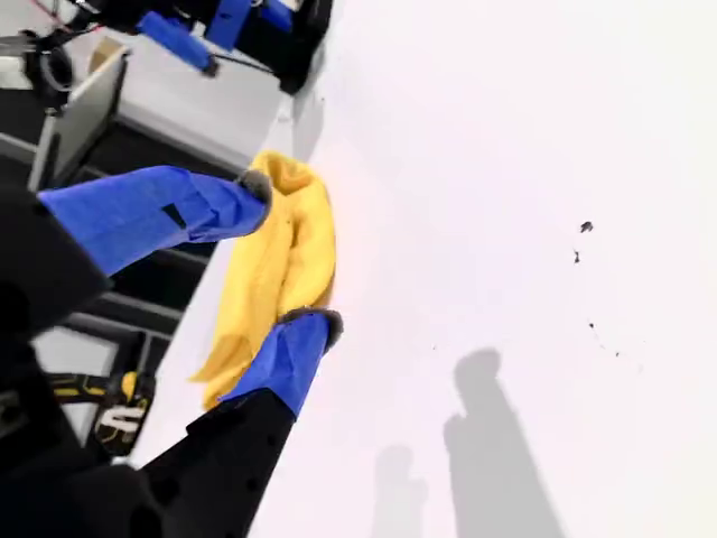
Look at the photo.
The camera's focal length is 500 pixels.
<question>Report the depth value at the towel near (281, 270). (in cm)</question>
<answer>about 31.8 cm</answer>
<question>Could you estimate how far the spot at pixel (433, 364) is from the camera, in cm?</question>
<answer>about 17.9 cm</answer>
<question>how far away is the spot at pixel (529, 86) from the camera in this shot
(in cm)</question>
<answer>about 18.5 cm</answer>
<question>Say the depth of the spot at pixel (607, 167). (in cm)</question>
<answer>about 14.3 cm</answer>
<question>What's the z-distance of the spot at pixel (495, 454) from the camera, in cm?</question>
<answer>about 14.1 cm</answer>
<question>At what distance from the camera does the spot at pixel (398, 304) appear, in cm?</question>
<answer>about 21.4 cm</answer>
<question>Is it the spot at pixel (427, 475) or the spot at pixel (370, 299) that's farther from the camera?</question>
<answer>the spot at pixel (370, 299)</answer>
